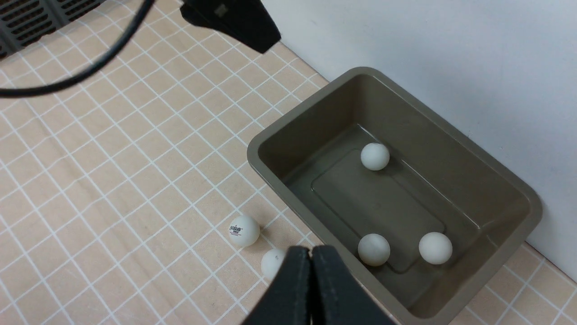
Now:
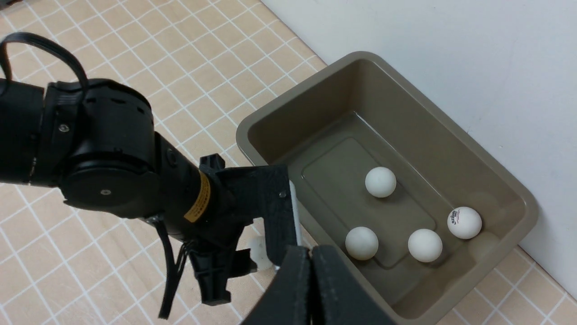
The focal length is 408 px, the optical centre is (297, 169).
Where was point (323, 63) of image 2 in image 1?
[325, 80]
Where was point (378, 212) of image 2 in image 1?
[388, 219]
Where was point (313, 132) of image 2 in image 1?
[319, 146]
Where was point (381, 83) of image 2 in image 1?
[381, 95]
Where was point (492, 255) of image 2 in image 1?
[501, 252]
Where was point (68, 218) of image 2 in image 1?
[91, 243]
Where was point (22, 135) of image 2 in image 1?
moved
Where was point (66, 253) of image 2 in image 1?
[92, 277]
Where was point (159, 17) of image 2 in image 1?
[167, 48]
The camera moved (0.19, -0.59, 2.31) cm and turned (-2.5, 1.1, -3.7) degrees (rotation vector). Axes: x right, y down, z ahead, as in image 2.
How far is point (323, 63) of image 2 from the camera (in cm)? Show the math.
In image 1: (325, 80)
Lens distortion: small
Without the rotation = (325, 80) rotated by (2.5, -1.1, 3.7) degrees = (324, 63)
Disparity in x = 324 - 323 = 1 px, too small to triangulate
Estimated depth ≈ 65.5 cm
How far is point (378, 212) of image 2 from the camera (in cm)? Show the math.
In image 1: (388, 219)
Lens distortion: small
Without the rotation = (388, 219) rotated by (2.5, -1.1, 3.7) degrees = (377, 206)
Disparity in y = 206 - 212 = -6 px, too small to triangulate
Estimated depth ≈ 54.0 cm
